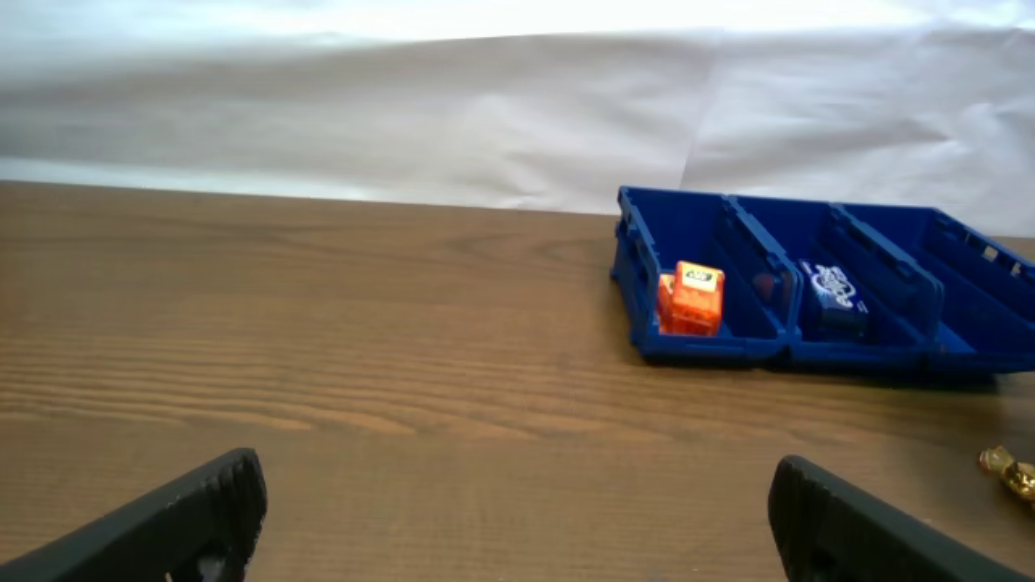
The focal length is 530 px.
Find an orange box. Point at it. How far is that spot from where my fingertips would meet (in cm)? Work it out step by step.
Where the fingertips would meet: pixel (507, 486), depth ≈ 9.6 cm
Orange box: pixel (699, 285), depth ≈ 39.9 cm
Ahead = object depth - fingertip depth = 39.9 - 9.6 = 30.3 cm
Right of the fingertips ≈ 14.7 cm
Down from the fingertips ≈ -4.1 cm
Distance = sqrt(ahead^2 + right^2 + down^2) = sqrt(30.3^2 + 14.7^2 + (-4.1)^2) = 33.9 cm
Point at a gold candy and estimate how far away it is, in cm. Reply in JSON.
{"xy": [996, 463], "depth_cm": 32.1}
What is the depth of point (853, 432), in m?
0.35
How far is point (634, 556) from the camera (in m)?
0.27
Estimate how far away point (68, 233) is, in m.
0.51
